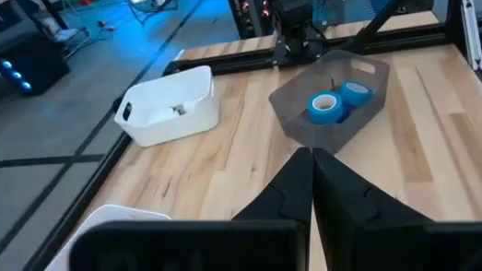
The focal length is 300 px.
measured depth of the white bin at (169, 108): 69.5 centimeters
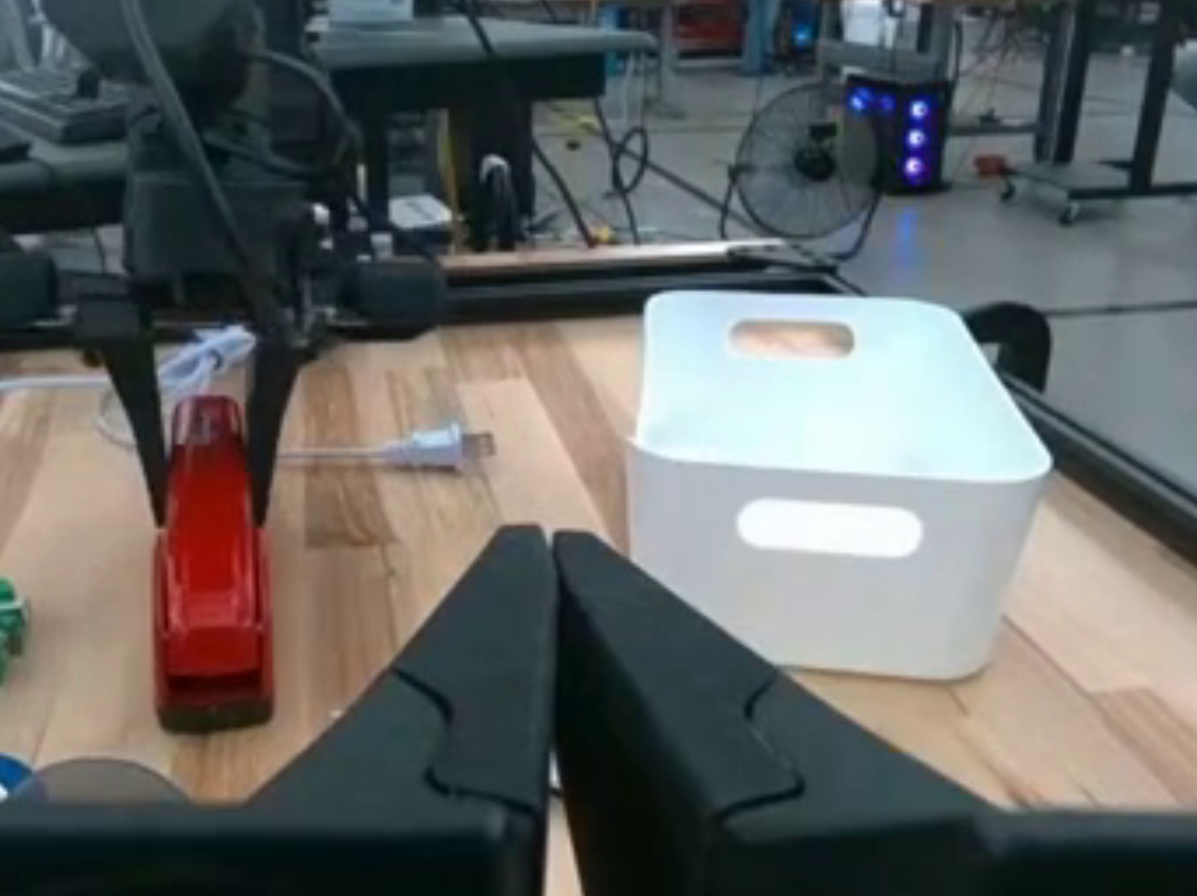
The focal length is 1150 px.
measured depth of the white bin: 37.7 centimeters
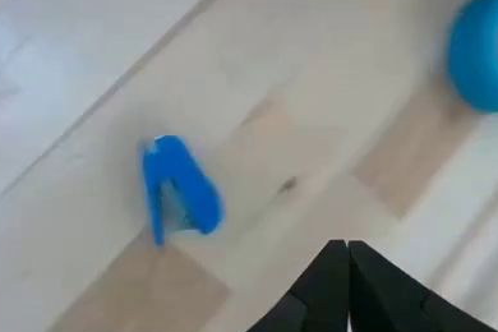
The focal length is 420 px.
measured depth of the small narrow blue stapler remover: 15.2 centimeters
